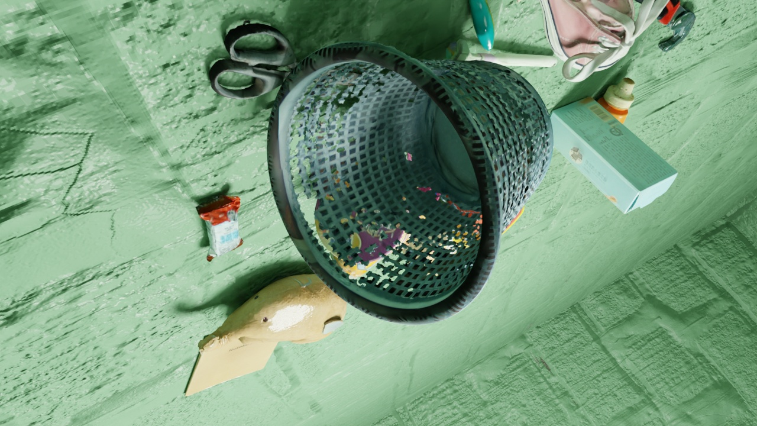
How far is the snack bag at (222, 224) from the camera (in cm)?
56.3
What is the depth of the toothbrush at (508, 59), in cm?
58.4
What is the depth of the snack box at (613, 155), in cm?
75.3
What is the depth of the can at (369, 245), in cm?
72.7
